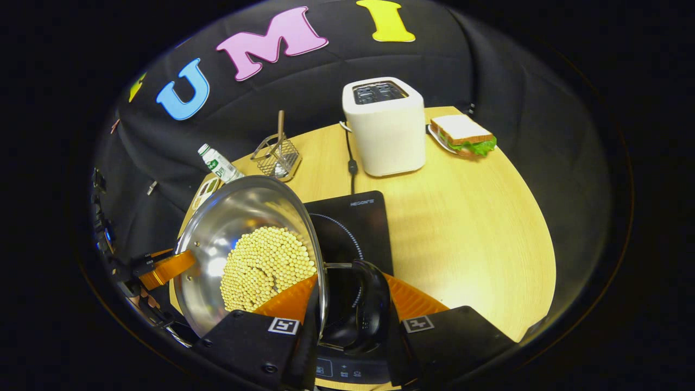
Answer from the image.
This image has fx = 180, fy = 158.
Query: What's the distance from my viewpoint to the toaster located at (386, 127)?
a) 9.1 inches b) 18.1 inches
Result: a
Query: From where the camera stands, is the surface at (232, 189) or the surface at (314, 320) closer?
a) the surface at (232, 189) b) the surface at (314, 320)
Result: b
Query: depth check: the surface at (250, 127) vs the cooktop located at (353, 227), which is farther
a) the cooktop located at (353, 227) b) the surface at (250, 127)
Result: b
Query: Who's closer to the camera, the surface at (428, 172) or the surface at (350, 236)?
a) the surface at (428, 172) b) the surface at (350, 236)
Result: b
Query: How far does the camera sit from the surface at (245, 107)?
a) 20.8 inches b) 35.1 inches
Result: a
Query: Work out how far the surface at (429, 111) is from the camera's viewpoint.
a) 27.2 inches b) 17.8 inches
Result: b
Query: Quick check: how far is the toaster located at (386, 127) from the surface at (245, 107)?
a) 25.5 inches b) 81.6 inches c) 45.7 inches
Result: a
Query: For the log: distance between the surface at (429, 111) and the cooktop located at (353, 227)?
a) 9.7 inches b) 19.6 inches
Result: b
